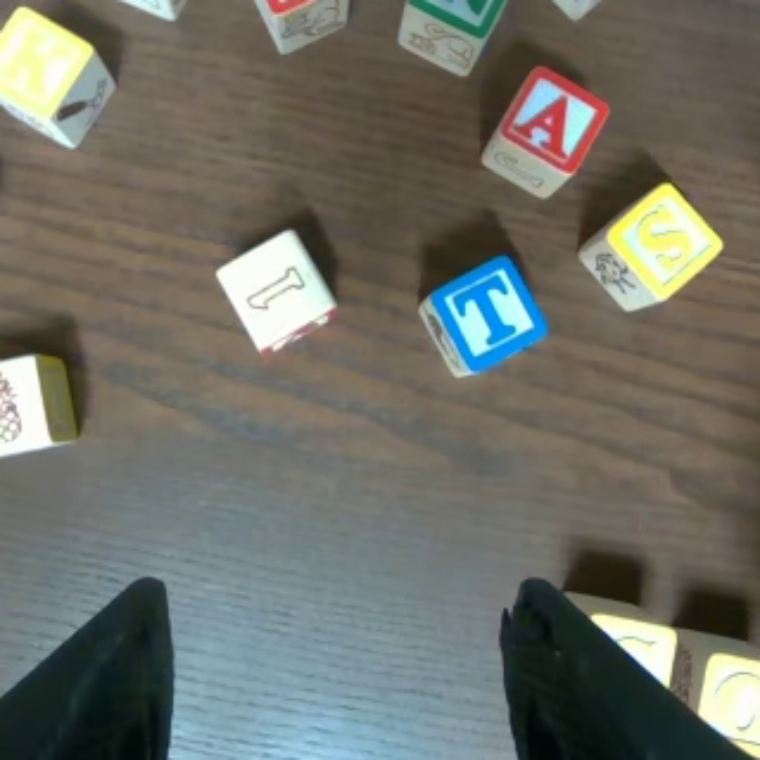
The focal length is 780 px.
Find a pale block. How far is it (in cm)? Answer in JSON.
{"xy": [8, 395], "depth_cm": 24.7}
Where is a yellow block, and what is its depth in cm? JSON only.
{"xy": [34, 62], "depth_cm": 25.6}
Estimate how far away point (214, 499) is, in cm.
27.7
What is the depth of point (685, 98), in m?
0.29
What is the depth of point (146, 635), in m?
0.08
